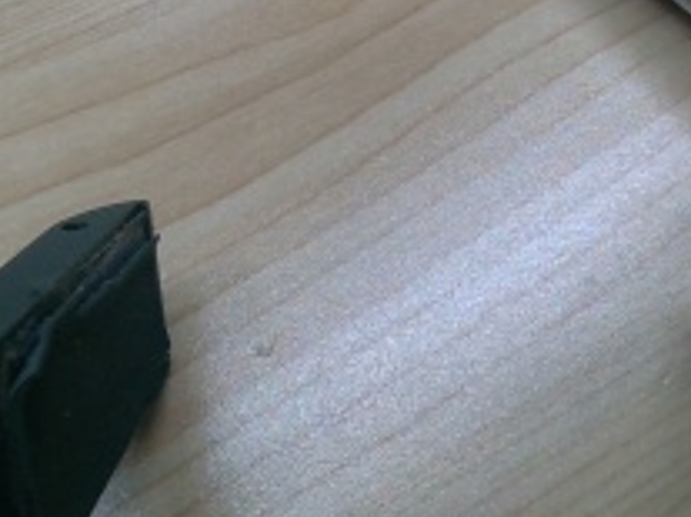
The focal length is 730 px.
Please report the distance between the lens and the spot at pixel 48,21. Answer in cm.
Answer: 13.3 centimeters from the camera.
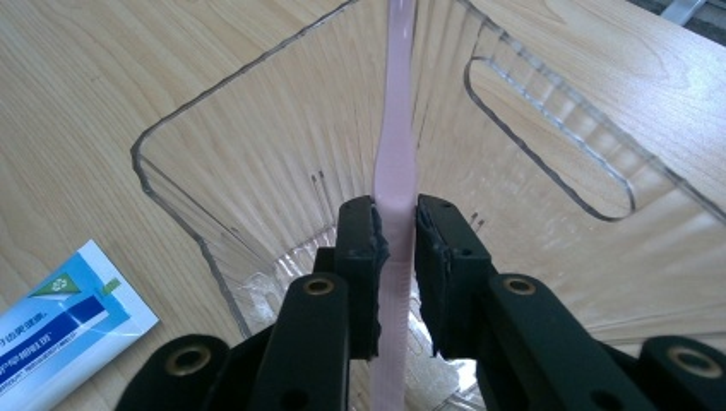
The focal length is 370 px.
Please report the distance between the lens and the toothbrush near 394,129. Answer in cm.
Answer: 9.6 centimeters from the camera.
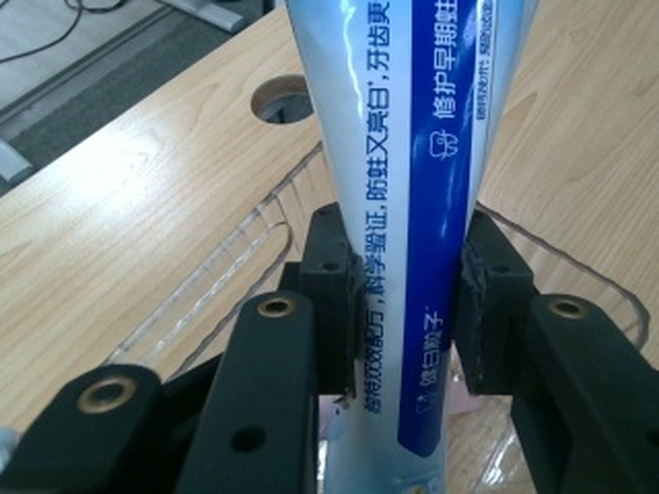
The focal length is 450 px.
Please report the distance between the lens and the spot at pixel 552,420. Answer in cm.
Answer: 6.4 centimeters from the camera.
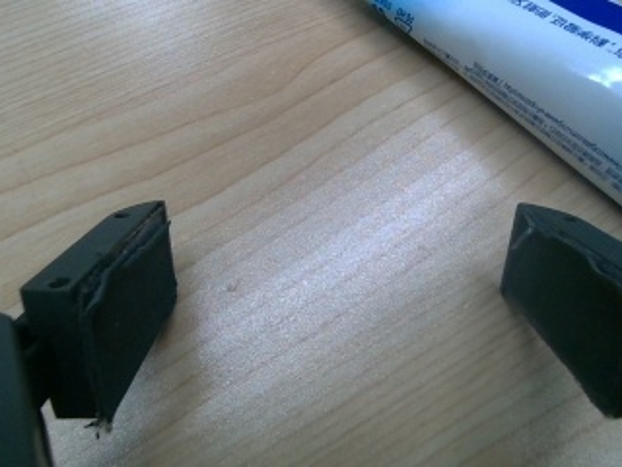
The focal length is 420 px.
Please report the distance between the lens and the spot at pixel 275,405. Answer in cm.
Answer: 9.4 centimeters from the camera.
